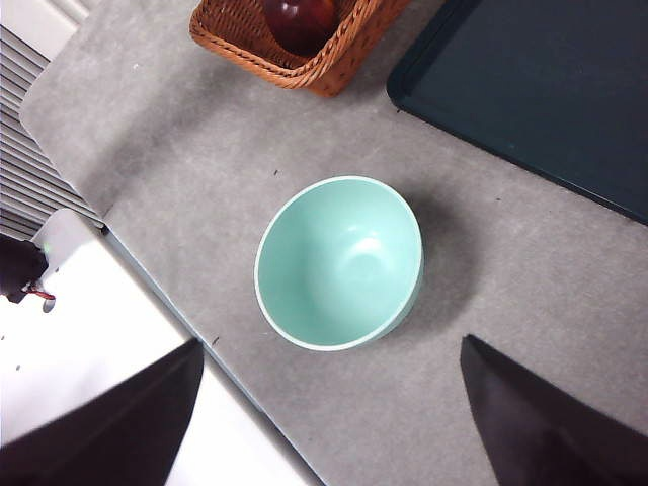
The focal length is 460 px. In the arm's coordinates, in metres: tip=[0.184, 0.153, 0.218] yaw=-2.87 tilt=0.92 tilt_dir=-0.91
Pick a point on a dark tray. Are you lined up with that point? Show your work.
Dark tray: at (539, 81)
Going straight down, the gripper lands at: (472, 417)
Error right in the image ≈ 0.079 m
Error up in the image ≈ 0.228 m
Image right, in the arm's axes = (cos(yaw), sin(yaw)) = (cos(-2.87), sin(-2.87)) = (-0.963, -0.268)
Image up, in the arm's axes = (-sin(yaw), cos(yaw)) = (0.268, -0.963)
Move = error right × image right + error up × image up = 0.079 × (-0.963, -0.268) + 0.228 × (0.268, -0.963) = (-0.015, -0.241) m
Target = tip + move = (0.184, 0.153) + (-0.015, -0.241) = (0.169, -0.088) m
Distance to move = √((-0.015)² + (-0.241)²) = 0.241 m
Lined up (within 0.02 m)? 0.241 ≥ 0.02, so no
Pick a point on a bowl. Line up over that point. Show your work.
Bowl: at (338, 267)
Going straight down, the gripper lands at: (472, 417)
Error right in the image ≈ -0.084 m
Error up in the image ≈ 0.109 m
Image right, in the arm's axes = (cos(yaw), sin(yaw)) = (cos(-2.87), sin(-2.87)) = (-0.963, -0.268)
Image up, in the arm's axes = (-sin(yaw), cos(yaw)) = (0.268, -0.963)
Move = error right × image right + error up × image up = -0.084 × (-0.963, -0.268) + 0.109 × (0.268, -0.963) = (0.110, -0.082) m
Target = tip + move = (0.184, 0.153) + (0.110, -0.082) = (0.294, 0.071) m
Distance to move = √(0.110² + (-0.082)²) = 0.137 m
Already lined up (within 0.02 m)? 0.137 ≥ 0.02, so no
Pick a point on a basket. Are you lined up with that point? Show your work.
Basket: at (230, 27)
Going straight down, the gripper lands at: (472, 417)
Error right in the image ≈ -0.183 m
Error up in the image ≈ 0.374 m
Image right, in the arm's axes = (cos(yaw), sin(yaw)) = (cos(-2.87), sin(-2.87)) = (-0.963, -0.268)
Image up, in the arm's axes = (-sin(yaw), cos(yaw)) = (0.268, -0.963)
Move = error right × image right + error up × image up = -0.183 × (-0.963, -0.268) + 0.374 × (0.268, -0.963) = (0.276, -0.311) m
Target = tip + move = (0.184, 0.153) + (0.276, -0.311) = (0.460, -0.158) m
Distance to move = √(0.276² + (-0.311)²) = 0.416 m
Lined up (within 0.02 m)? 0.416 ≥ 0.02, so no
